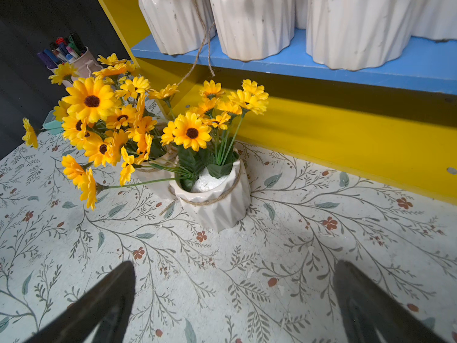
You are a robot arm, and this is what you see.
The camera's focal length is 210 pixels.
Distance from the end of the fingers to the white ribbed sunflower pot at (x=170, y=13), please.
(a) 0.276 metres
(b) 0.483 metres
(a)
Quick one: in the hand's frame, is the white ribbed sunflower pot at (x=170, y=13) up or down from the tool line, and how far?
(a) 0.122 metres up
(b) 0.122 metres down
(a)
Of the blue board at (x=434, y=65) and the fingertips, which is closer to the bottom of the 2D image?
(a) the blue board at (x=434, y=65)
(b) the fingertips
(b)
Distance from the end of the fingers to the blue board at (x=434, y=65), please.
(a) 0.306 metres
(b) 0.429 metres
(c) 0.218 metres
(c)
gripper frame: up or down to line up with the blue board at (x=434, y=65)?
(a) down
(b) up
(b)
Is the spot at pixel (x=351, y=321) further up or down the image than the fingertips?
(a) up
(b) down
(b)
